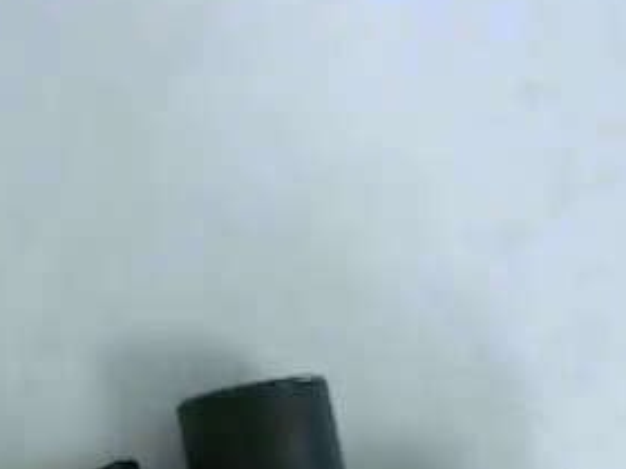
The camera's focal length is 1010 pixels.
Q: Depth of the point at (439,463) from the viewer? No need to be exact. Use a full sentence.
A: The estimated depth of the point at (439,463) from the camera is 0.16 m.
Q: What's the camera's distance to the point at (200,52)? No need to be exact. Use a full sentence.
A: In camera coordinates, the point at (200,52) has a depth of 0.16 m.
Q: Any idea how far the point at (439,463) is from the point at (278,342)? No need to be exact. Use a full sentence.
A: The straight-line distance between the point at (439,463) and the point at (278,342) is 0.03 m.
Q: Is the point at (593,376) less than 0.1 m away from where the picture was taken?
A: Nope
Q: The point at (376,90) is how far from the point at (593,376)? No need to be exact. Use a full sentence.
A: Between the point at (593,376) and the point at (376,90), the distance is 0.06 m.
